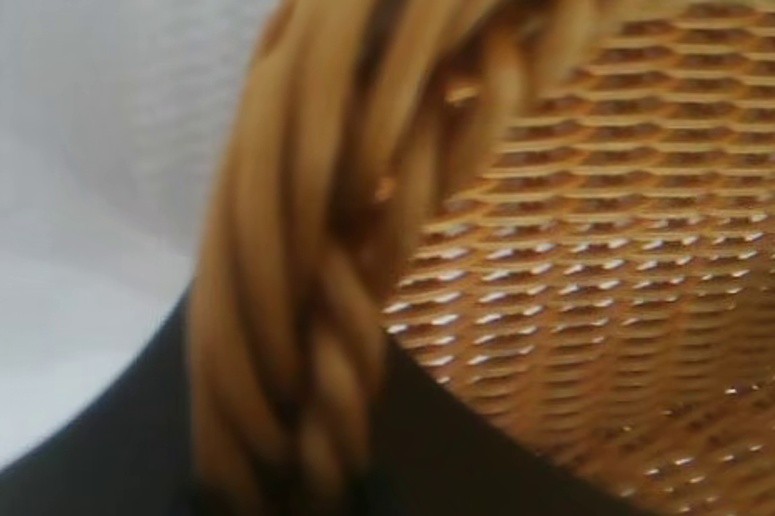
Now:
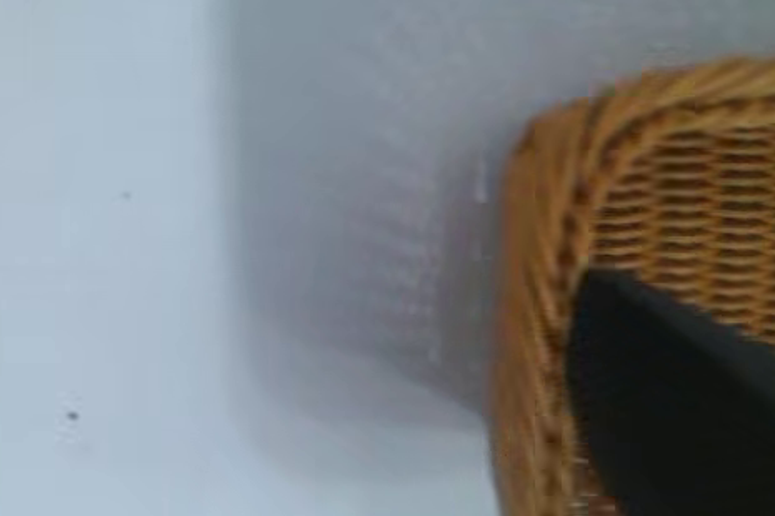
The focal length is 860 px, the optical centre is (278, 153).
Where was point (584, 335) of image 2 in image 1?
on the gripper
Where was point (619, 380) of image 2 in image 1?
on the gripper
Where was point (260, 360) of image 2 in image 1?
out of view
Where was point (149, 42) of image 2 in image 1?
out of view
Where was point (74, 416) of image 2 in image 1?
out of view
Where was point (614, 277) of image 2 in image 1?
on the gripper
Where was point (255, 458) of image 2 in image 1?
out of view
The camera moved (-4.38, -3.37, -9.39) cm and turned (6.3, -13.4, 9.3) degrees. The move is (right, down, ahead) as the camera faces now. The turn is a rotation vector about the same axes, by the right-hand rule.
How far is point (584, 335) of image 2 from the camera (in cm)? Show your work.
In image 1: it moves with the camera, so can't triangulate
Estimated depth: about 11.9 cm
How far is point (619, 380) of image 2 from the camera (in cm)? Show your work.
In image 1: it moves with the camera, so can't triangulate
Estimated depth: about 11.0 cm
